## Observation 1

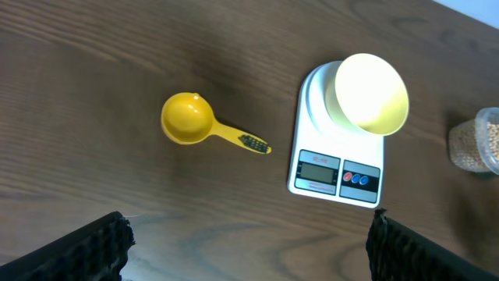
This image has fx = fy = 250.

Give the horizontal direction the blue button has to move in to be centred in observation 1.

left

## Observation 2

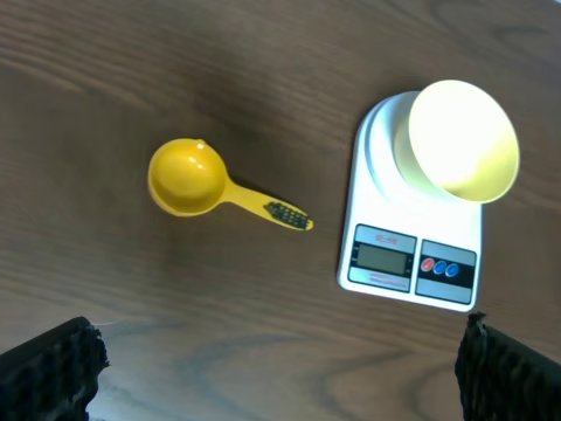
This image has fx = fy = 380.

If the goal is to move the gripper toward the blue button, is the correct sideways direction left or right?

right

